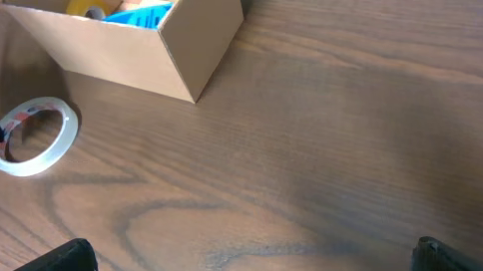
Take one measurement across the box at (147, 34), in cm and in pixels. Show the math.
Physical size: about 21.6 cm
Edges: (32, 34), (234, 34)
Size in pixels = 234 - 32 = 202 px
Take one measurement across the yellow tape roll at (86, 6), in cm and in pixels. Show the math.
Physical size: about 5.1 cm
Edges: (68, 3), (109, 10)
Size in pixels = sqrt((109 - 68)^2 + (10 - 3)^2) = 42 px
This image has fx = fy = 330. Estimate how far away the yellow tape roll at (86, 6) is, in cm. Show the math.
Distance from the camera = focal length * physical size / size in pixels = 330 * 5.1 / 42 = 40.1 cm
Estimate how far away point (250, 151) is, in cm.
30.3
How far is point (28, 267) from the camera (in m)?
0.07
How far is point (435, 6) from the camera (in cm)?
35.8
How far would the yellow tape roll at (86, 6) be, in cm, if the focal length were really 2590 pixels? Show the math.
Distance from the camera = focal length * physical size / size in pixels = 2590 * 5.1 / 42 = 314.5 cm
